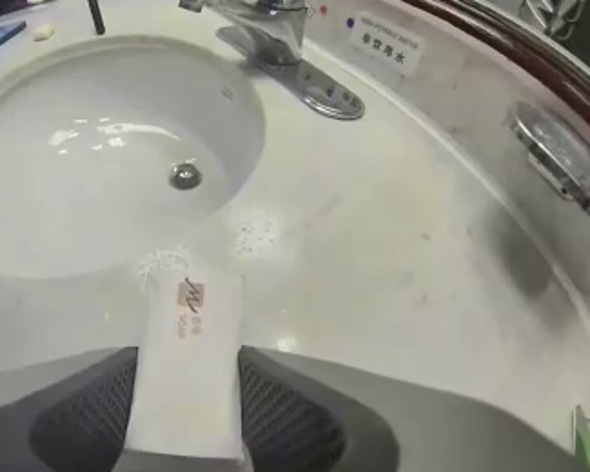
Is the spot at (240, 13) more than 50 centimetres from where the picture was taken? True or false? False.
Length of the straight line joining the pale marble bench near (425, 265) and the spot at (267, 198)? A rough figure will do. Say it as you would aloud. Eleven centimetres.
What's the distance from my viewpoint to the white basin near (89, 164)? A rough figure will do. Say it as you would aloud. Thirty centimetres.
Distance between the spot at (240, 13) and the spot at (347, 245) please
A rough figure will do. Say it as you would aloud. Twenty-five centimetres.
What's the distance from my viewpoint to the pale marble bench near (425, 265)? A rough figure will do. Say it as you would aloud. Nineteen centimetres.
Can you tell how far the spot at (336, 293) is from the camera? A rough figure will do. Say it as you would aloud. Sixteen centimetres.
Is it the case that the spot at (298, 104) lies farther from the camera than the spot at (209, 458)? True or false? True.
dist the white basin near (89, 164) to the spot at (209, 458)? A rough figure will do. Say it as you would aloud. Thirty-eight centimetres.
